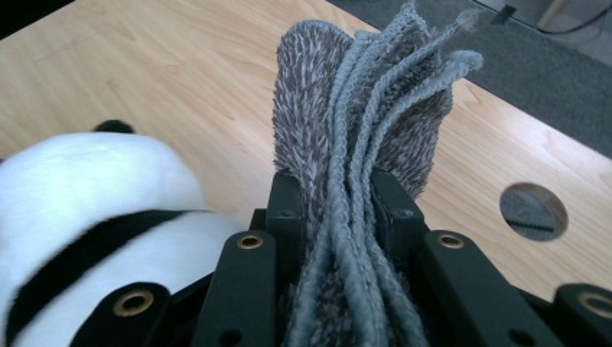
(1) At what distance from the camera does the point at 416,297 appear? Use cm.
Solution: 7.3
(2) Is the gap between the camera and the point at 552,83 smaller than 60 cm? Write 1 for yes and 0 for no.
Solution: 0
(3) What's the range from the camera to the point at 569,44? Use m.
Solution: 1.195
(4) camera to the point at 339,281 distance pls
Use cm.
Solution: 7.2
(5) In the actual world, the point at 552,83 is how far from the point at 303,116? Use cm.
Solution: 138.1
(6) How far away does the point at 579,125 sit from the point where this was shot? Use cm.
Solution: 104.0
